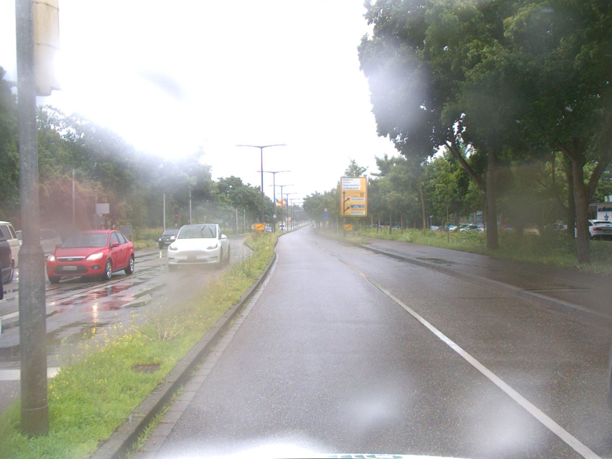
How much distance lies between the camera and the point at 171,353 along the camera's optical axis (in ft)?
21.7

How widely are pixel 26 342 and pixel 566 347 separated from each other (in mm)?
7065

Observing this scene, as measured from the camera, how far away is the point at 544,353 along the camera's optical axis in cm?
761

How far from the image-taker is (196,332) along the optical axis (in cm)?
794

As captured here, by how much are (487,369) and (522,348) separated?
161cm

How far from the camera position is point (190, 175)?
6718 centimetres

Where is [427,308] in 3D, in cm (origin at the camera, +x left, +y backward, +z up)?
(-232, -1179, -143)

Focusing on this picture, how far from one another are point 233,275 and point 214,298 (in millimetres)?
4337

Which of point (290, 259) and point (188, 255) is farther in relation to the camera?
point (290, 259)

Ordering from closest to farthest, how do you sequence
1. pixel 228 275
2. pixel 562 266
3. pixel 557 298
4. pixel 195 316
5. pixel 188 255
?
pixel 195 316 < pixel 557 298 < pixel 228 275 < pixel 562 266 < pixel 188 255

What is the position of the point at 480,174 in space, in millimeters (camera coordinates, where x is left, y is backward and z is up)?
(-9416, -33095, 2801)

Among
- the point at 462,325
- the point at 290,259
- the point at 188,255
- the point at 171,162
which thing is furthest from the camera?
the point at 171,162

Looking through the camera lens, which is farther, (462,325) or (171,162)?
(171,162)

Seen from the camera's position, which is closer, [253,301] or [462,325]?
[462,325]

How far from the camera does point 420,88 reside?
25579mm

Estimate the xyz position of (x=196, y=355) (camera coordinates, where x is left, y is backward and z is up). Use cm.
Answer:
(120, -681, -131)

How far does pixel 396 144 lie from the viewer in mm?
31806

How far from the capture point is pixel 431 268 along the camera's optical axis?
74.5ft

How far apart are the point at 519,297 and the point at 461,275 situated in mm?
5185

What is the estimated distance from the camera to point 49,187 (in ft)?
264

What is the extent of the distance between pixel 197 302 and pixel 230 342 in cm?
260

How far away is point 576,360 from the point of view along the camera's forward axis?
23.8 ft

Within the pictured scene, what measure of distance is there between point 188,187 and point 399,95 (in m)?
43.0
